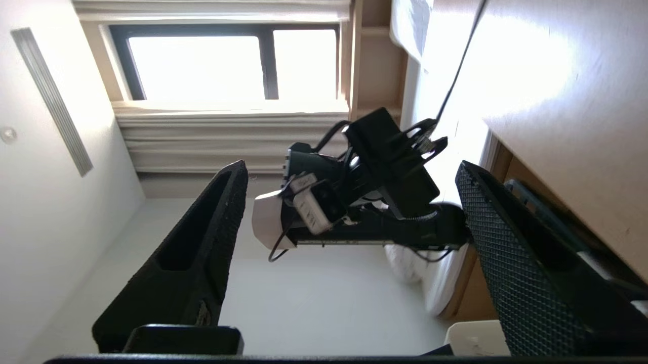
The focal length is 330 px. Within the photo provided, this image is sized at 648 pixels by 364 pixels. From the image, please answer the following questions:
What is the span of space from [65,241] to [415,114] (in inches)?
90.25

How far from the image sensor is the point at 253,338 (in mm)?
1785

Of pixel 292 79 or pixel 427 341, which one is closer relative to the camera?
pixel 427 341

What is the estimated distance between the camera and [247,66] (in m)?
2.537

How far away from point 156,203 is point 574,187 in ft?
9.641

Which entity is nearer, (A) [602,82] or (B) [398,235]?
(A) [602,82]

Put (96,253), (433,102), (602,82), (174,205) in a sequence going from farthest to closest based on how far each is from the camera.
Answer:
(174,205) → (96,253) → (433,102) → (602,82)

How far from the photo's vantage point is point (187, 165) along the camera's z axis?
272.7 centimetres

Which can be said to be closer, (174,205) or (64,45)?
(64,45)

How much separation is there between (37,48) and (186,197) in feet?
4.630

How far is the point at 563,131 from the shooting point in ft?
1.476

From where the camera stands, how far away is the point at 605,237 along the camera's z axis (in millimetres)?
376

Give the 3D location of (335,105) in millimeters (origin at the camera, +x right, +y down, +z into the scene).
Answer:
(90, -612, 2594)

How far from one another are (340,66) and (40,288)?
7.658 feet

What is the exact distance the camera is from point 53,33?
1.926 metres

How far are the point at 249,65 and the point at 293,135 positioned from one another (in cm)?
63.0

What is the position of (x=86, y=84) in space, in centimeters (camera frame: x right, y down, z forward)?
(-158.1, -65.9, 217.7)

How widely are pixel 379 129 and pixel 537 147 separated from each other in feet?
0.898

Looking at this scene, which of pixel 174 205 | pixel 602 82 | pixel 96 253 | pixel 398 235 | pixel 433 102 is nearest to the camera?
pixel 602 82

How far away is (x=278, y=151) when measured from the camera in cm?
268.3

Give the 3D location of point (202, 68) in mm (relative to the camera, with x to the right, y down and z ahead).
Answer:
(-938, -891, 2541)

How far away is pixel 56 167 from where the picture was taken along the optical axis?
6.309ft

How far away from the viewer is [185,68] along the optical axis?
2.540m
